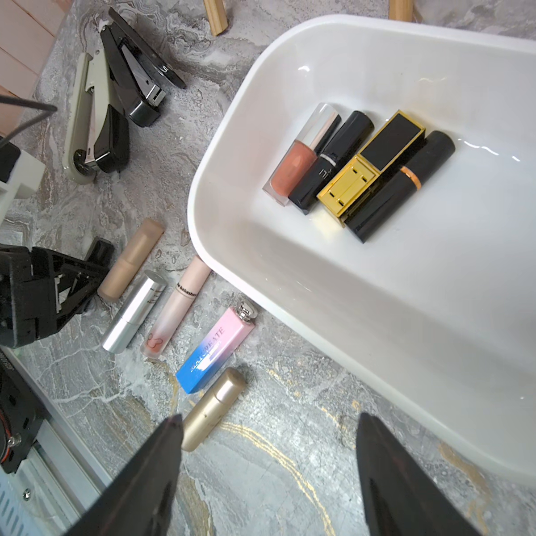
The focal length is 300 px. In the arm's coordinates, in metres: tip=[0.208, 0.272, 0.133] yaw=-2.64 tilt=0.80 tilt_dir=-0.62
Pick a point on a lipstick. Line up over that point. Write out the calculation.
Lipstick: at (371, 215)
Where the gripper would land: (347, 387)
Gap right in the picture ≈ 0.024 m
Gap up in the picture ≈ 0.103 m
Picture right, in the arm's axes = (cos(yaw), sin(yaw)) = (cos(-2.64), sin(-2.64)) = (-0.877, -0.481)
Picture up, in the arm's axes = (-sin(yaw), cos(yaw)) = (0.481, -0.877)
Move = gap right × picture right + gap up × picture up = 0.024 × (-0.877, -0.481) + 0.103 × (0.481, -0.877) = (0.028, -0.102) m
New position = tip + move = (0.208, 0.272) + (0.028, -0.102) = (0.236, 0.170) m
Distance to move = √(0.028² + (-0.102)²) = 0.106 m
Lined up already (within 0.02 m)? 0.106 ≥ 0.02, so no
